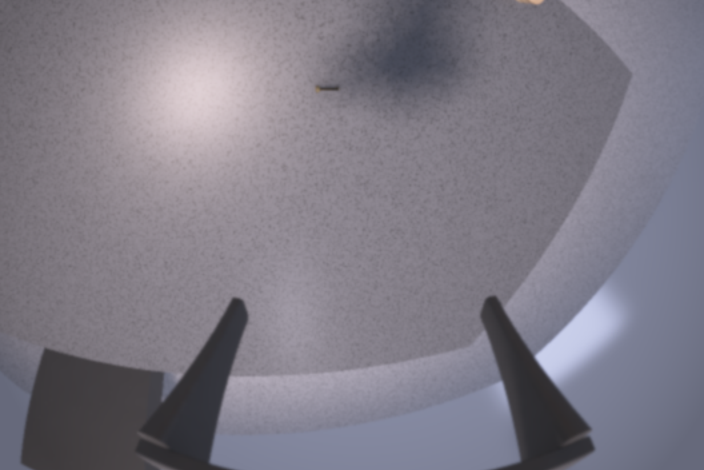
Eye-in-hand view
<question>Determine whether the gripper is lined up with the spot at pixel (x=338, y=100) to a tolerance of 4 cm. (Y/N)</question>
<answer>N</answer>
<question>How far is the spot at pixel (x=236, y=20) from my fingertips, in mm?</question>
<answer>Around 263 mm to the spot at pixel (x=236, y=20).</answer>
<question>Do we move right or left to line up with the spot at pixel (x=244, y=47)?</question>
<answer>Hmm, left.</answer>
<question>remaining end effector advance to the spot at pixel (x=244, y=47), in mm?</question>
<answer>Approximately 186 mm.</answer>
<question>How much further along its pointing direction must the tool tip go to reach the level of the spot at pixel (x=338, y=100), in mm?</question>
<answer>Estimated 220 mm.</answer>
